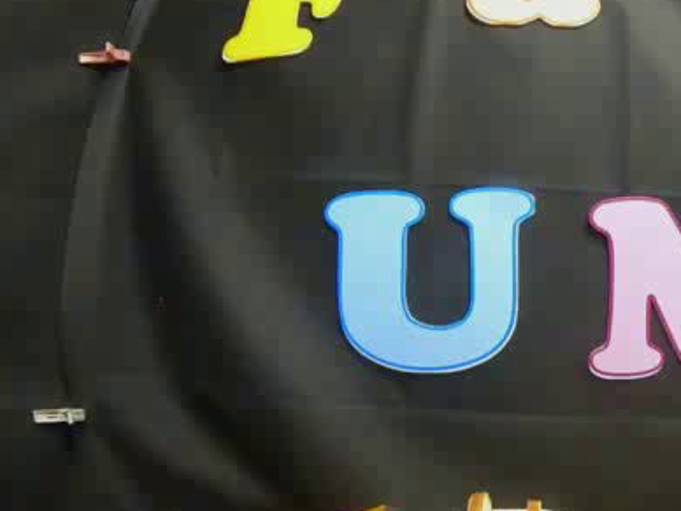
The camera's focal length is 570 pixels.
If I drew a straight line from the spot at 641,241 to the spot at 200,276, how long would it be?
[A] 0.453 m
[B] 0.680 m
B

Tell me how far into the scene the spot at 200,276 sits, measured from the camera.
[A] 0.550 m
[B] 1.533 m
[C] 2.560 m
[D] 0.918 m
D

What distance is the spot at 548,213 from the camera at?
[A] 0.781 m
[B] 0.414 m
A

Between the spot at 330,248 and the spot at 448,208, how far is it?
[A] 0.108 m
[B] 0.188 m
B

What distance separates the spot at 548,213 from the spot at 279,397?
[A] 0.273 m
[B] 0.507 m
[C] 0.941 m
B

Find out if the spot at 448,208 is farther than 0.6 m from the camera
[A] No
[B] Yes
B

Depth estimate for the spot at 330,248, please.
[A] 1.661 m
[B] 0.866 m
B

